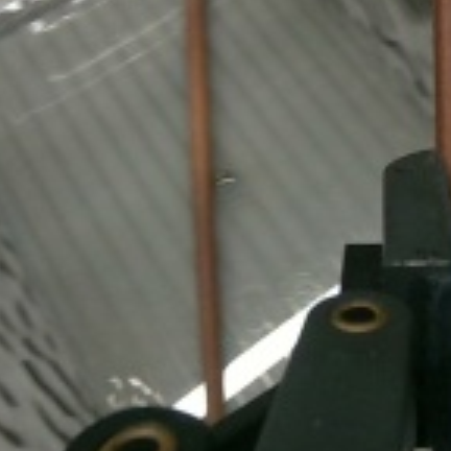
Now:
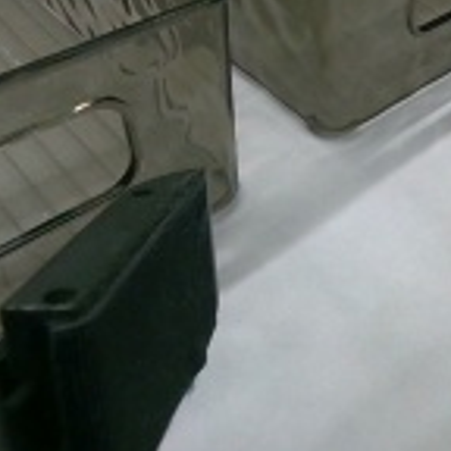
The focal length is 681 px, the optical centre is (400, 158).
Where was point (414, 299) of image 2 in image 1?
out of view
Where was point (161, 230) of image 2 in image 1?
on the gripper
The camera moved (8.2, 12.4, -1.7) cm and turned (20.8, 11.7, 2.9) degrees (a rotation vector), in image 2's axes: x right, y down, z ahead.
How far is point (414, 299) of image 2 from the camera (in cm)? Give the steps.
Same point in image 1: out of view, so can't triangulate
Estimated depth: about 19.7 cm
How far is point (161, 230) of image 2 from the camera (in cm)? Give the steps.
Same point in image 1: it moves with the camera, so can't triangulate
Estimated depth: about 7.9 cm
